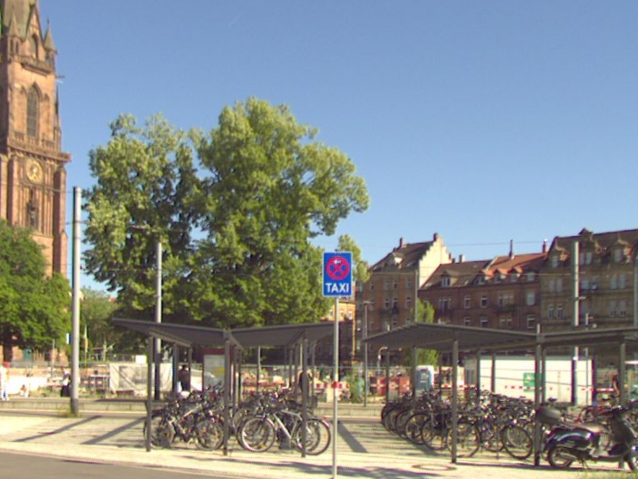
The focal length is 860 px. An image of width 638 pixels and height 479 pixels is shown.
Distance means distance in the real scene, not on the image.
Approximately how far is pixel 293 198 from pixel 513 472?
4824 centimetres

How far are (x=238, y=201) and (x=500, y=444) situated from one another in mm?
45442

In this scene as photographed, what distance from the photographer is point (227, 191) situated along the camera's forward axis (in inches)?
2497

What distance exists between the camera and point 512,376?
159ft

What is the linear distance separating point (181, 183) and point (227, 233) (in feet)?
33.0

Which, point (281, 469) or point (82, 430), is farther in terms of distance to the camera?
point (82, 430)

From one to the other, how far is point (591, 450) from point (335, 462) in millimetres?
4466

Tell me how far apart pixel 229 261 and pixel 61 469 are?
4934cm

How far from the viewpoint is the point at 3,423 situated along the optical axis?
928 inches

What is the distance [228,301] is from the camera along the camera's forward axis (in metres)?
59.4

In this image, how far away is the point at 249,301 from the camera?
57.1 m

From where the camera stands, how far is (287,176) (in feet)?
208

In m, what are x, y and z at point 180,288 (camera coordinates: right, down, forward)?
(-9.75, 3.29, 60.26)

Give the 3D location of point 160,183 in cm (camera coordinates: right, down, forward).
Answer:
(-1271, -438, 6902)

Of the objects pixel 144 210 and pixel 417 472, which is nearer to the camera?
pixel 417 472

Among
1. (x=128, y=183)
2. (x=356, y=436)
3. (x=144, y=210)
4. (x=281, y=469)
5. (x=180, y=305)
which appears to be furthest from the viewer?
(x=128, y=183)

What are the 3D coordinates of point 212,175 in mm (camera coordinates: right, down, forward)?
(-8174, -4741, 66454)

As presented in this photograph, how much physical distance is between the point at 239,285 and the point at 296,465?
145 ft

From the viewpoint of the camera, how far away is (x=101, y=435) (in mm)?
21037

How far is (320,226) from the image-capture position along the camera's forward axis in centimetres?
6203

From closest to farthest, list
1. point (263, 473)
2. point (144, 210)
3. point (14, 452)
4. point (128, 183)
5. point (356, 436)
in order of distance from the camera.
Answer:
point (263, 473) < point (14, 452) < point (356, 436) < point (144, 210) < point (128, 183)

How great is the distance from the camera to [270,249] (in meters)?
58.2
